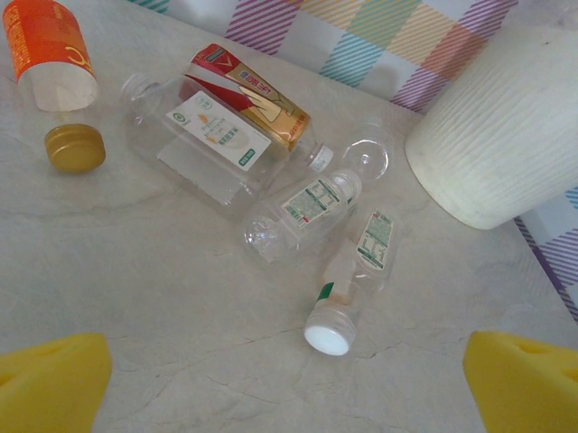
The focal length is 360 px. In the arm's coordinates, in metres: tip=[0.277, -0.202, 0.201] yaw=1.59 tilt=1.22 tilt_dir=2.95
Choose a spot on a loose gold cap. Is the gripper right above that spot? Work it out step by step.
Loose gold cap: at (75, 146)
Going straight down, the gripper lands: below the image
Error right in the image ≈ -0.100 m
Error up in the image ≈ 0.176 m
Image right, in the arm's axes = (cos(yaw), sin(yaw)) = (cos(1.59), sin(1.59)) = (-0.019, 1.000)
Image up, in the arm's axes = (-sin(yaw), cos(yaw)) = (-1.000, -0.019)
Move = error right × image right + error up × image up = -0.100 × (-0.019, 1.000) + 0.176 × (-1.000, -0.019) = (-0.174, -0.103) m
Target = tip + move = (0.277, -0.202) + (-0.174, -0.103) = (0.103, -0.305) m
Length of the move = √((-0.174)² + (-0.103)²) = 0.202 m
Lined up (within 0.02 m)? 0.202 ≥ 0.02, so no
